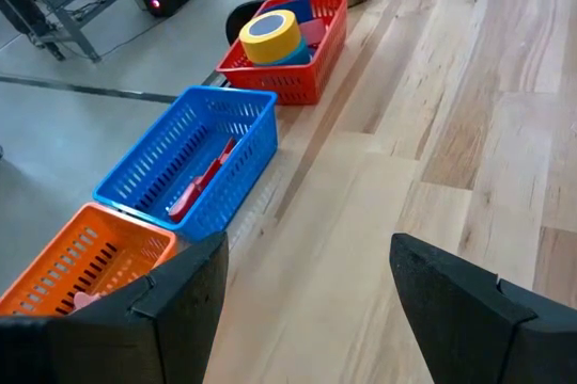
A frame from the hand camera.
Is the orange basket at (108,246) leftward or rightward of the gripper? Left.
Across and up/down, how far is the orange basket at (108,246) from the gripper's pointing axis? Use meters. Left 0.166 m, down 0.095 m.
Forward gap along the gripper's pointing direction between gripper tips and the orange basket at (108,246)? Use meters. 0.180 m.
